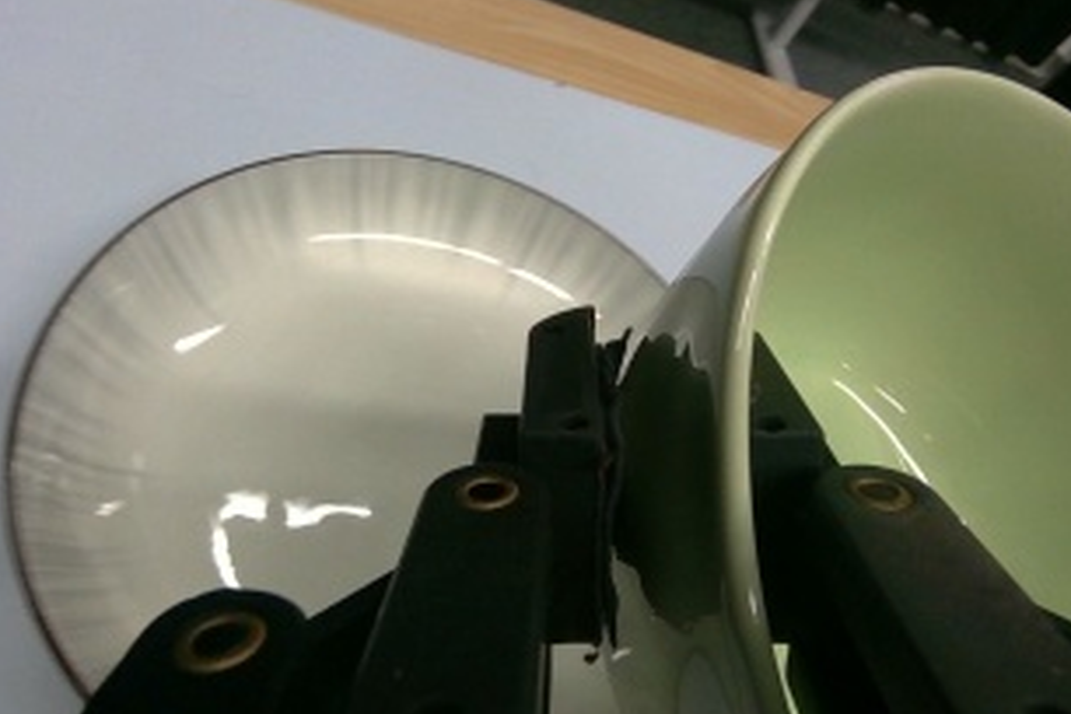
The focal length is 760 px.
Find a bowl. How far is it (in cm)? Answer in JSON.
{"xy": [964, 404], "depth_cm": 18.0}
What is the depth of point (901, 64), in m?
2.088
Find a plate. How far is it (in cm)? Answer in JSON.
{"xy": [281, 404], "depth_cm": 19.5}
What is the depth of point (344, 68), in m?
0.285
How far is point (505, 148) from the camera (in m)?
0.296
